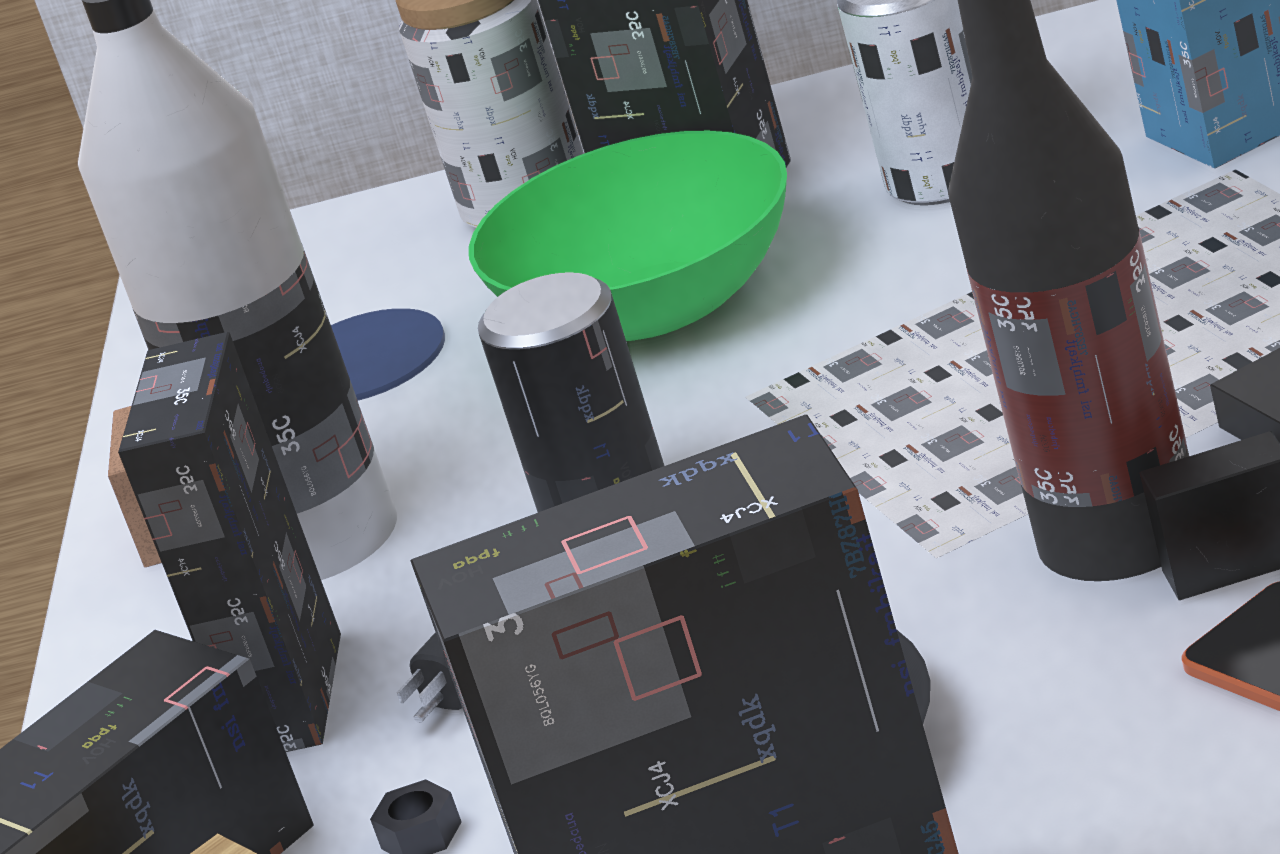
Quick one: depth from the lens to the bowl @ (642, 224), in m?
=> Somewhere near 2.0 metres.
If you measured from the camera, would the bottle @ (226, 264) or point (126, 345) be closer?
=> That would be the bottle @ (226, 264).
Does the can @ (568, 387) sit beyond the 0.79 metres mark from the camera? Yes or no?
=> yes
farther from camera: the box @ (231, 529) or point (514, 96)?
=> Looks like point (514, 96).
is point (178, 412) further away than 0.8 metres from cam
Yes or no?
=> yes
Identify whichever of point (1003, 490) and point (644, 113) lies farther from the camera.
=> That would be point (644, 113).
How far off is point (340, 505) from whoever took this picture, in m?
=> 1.8 metres or so.
